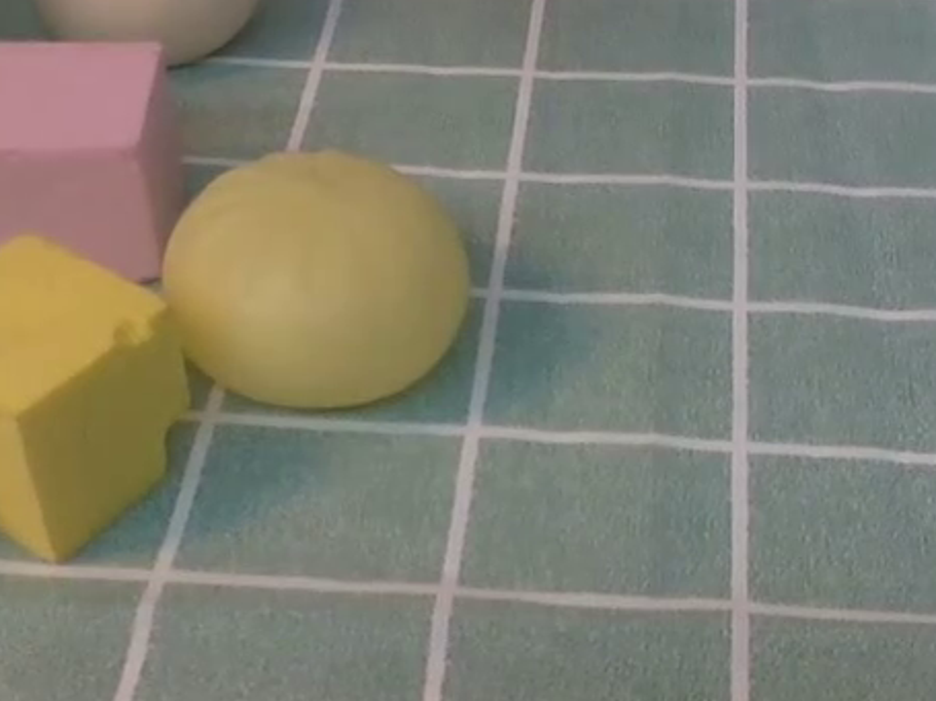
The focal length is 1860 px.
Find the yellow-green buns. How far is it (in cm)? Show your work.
Location: (317, 278)
Edges: (161, 280), (472, 280)
Size in the image = 472 − 161 = 311 px
Real size ≈ 5.5 cm
Depth = focal length × real size / size in the image = 1860 × 5.5 / 311 = 32.9 cm
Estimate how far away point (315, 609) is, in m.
0.305
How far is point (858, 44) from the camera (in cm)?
42.8
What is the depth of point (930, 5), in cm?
44.0
